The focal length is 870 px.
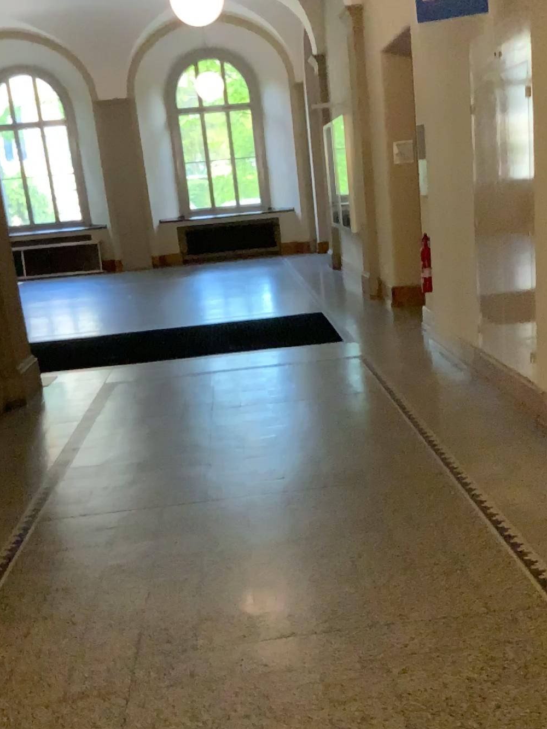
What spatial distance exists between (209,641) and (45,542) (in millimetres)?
1274

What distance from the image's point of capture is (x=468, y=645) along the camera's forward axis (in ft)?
8.83

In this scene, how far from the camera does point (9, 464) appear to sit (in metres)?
5.04

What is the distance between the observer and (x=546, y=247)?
4585 mm

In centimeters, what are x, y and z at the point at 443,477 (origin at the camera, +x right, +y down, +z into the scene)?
(82, 54, 417)

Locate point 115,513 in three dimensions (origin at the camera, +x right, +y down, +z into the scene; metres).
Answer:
(-0.75, 0.71, 4.15)

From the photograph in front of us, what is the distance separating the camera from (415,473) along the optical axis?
14.0 ft

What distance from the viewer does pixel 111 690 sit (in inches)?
105

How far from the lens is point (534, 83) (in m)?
4.60

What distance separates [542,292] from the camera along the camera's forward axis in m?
4.67

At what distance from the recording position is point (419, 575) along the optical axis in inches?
126

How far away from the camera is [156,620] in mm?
3083

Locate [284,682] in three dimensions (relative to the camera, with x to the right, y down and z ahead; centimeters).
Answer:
(3, 96, 261)

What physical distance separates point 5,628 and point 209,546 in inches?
35.5

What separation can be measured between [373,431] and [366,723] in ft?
8.79
